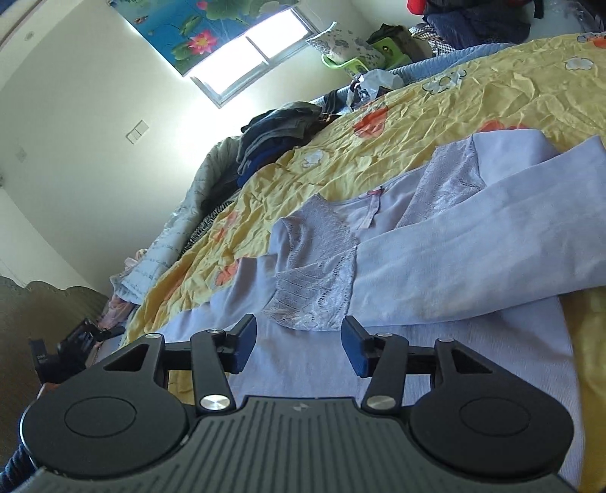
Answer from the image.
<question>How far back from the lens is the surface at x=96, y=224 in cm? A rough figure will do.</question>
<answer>178</answer>
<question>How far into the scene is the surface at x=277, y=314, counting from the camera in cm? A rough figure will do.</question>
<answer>28</answer>
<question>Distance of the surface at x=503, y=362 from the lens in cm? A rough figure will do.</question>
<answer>12</answer>
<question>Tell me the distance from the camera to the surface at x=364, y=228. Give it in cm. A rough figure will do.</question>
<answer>28</answer>
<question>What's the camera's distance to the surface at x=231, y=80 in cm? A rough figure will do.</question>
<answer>186</answer>
